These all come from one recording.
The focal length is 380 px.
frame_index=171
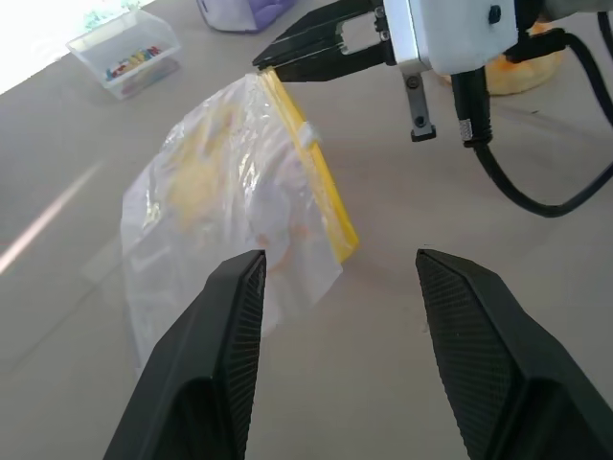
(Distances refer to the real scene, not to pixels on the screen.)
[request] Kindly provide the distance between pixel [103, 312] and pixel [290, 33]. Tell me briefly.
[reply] 20.3 cm or so.
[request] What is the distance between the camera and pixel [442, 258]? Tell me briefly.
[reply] Maybe 9.1 cm.
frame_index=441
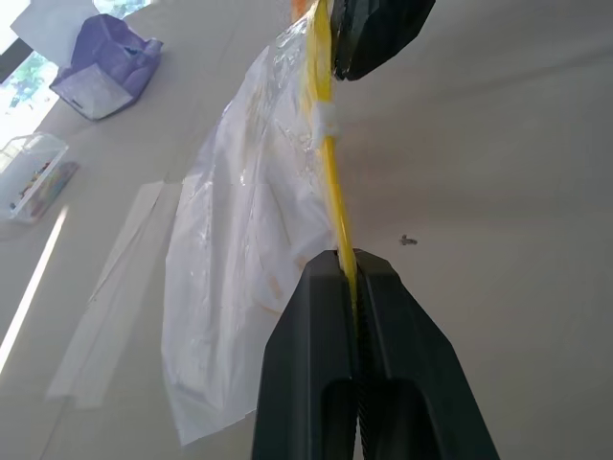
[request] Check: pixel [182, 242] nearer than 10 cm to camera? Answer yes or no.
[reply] No.
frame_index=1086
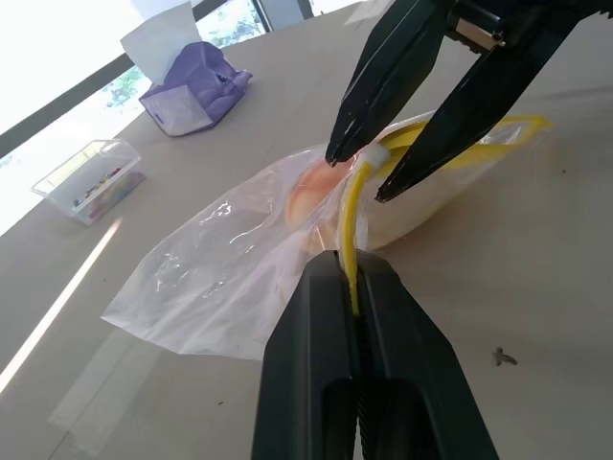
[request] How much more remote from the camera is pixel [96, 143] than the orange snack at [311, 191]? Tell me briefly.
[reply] My estimate is 28.4 cm.
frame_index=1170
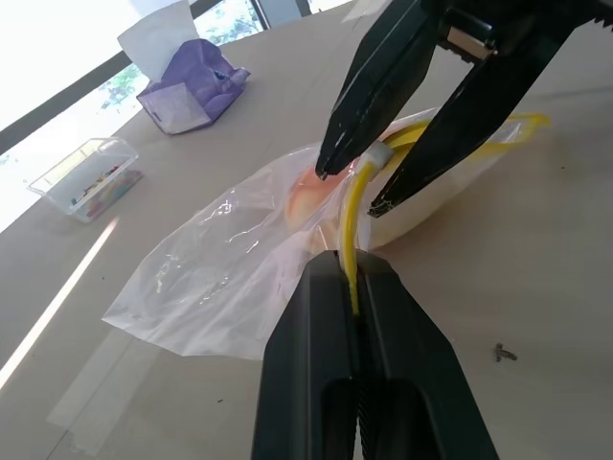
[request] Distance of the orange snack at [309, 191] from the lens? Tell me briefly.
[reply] Depth: 17.0 cm.
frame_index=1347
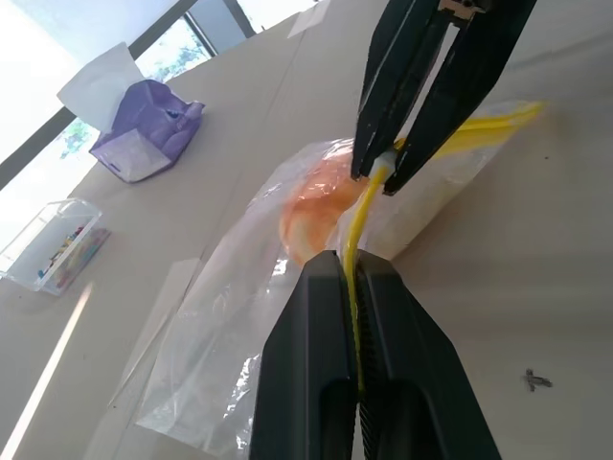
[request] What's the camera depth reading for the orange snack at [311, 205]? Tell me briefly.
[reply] 18.4 cm or so.
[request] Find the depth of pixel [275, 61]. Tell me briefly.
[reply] 48.8 cm, roughly.
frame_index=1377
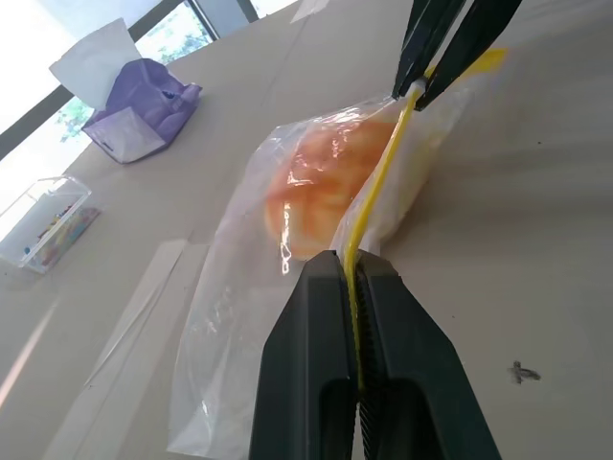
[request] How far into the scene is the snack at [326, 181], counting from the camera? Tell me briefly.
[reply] Its depth is about 18.7 cm.
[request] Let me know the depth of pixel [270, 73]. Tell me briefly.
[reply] Around 42.0 cm.
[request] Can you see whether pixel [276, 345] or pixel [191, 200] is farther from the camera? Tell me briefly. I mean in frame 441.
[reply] Probably pixel [191, 200].
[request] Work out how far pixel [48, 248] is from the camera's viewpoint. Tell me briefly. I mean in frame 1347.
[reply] Its depth is about 41.2 cm.
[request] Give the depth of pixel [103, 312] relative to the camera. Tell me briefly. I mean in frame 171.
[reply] Looks like 24.3 cm.
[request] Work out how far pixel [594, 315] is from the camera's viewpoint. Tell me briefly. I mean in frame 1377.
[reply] Maybe 11.8 cm.
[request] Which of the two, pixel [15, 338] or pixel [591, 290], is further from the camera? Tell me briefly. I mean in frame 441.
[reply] Pixel [15, 338] is the more distant one.
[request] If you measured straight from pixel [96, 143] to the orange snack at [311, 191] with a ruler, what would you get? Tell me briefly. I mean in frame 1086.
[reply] I'd say 39.8 cm.
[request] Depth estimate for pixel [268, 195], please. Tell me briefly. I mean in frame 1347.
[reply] 24.2 cm.
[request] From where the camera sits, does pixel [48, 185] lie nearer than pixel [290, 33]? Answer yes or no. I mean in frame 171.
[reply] No.
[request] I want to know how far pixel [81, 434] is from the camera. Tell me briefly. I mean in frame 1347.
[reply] Depth: 22.7 cm.
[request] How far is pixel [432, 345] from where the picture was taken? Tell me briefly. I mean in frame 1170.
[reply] Estimated at 6.6 cm.
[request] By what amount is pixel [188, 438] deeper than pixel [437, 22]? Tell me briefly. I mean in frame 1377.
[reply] By about 3.1 cm.
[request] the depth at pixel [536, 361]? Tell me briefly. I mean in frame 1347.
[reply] It's roughly 12.7 cm from the lens.
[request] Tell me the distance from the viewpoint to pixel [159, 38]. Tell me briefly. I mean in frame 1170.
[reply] Pixel [159, 38] sits about 44.1 cm away.
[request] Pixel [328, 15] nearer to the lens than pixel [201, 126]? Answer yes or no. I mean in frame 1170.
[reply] No.
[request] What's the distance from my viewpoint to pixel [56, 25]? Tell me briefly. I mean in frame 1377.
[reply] Pixel [56, 25] sits about 72.3 cm away.
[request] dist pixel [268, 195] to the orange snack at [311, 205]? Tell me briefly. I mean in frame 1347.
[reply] It's about 6.5 cm.
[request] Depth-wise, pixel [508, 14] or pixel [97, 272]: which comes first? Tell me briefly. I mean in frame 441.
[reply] That's pixel [508, 14].
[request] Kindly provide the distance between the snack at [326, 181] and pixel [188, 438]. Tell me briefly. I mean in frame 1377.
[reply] The distance is about 13.1 cm.
